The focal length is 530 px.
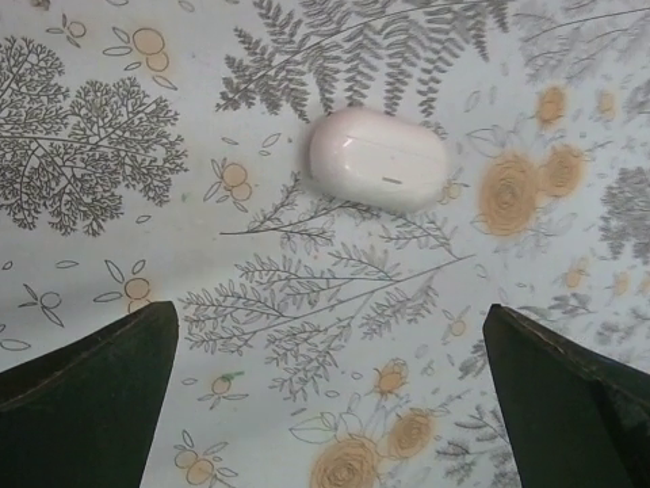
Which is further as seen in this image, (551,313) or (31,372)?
(551,313)

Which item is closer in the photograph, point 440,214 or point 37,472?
point 37,472

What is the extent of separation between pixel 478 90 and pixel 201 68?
140 millimetres

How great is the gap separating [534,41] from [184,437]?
0.263 metres

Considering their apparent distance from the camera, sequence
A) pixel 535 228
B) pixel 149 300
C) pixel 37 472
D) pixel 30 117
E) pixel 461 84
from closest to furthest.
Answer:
1. pixel 37 472
2. pixel 30 117
3. pixel 149 300
4. pixel 461 84
5. pixel 535 228

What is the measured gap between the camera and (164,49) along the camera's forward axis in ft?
0.675

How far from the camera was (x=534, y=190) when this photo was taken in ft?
0.976

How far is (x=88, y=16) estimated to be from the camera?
0.634ft

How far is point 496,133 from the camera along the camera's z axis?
27.9 cm

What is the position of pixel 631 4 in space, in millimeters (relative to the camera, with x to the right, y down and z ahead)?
(179, -139, 305)

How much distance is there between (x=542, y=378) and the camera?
0.361 feet

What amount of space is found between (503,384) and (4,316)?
17.7 centimetres

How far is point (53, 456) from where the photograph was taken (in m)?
0.086

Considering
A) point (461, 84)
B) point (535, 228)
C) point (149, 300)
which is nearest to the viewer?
point (149, 300)

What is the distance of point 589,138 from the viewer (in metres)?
0.309

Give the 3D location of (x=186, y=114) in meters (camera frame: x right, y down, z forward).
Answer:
(-0.055, -0.051, 0.213)

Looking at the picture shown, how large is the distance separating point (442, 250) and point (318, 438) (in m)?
0.115

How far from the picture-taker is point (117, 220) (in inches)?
8.23

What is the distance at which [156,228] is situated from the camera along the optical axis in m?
0.215

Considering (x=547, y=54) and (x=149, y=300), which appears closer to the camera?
(x=149, y=300)

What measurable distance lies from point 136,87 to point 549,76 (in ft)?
0.703

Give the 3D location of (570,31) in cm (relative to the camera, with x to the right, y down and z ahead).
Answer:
(13.5, -11.7, 28.9)

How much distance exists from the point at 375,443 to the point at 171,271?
145 millimetres
